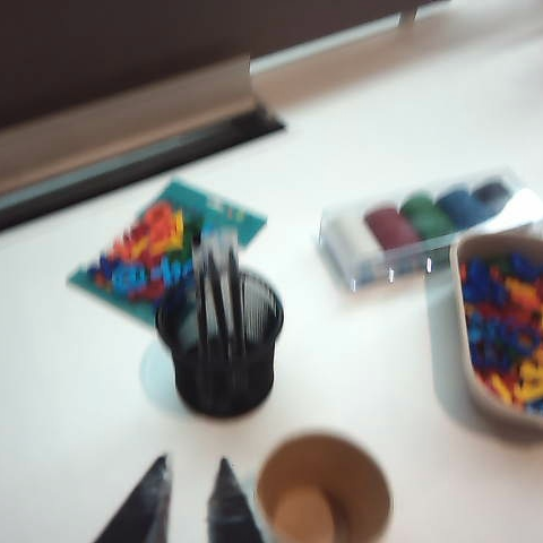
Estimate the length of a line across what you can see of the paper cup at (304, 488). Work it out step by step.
Real size ≈ 7.4 cm
Edge pixels: (258, 488), (387, 488)
Size in pixels = 387 − 258 = 129 px
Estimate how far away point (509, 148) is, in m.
0.621
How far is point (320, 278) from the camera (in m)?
0.502
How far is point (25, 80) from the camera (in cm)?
57.4
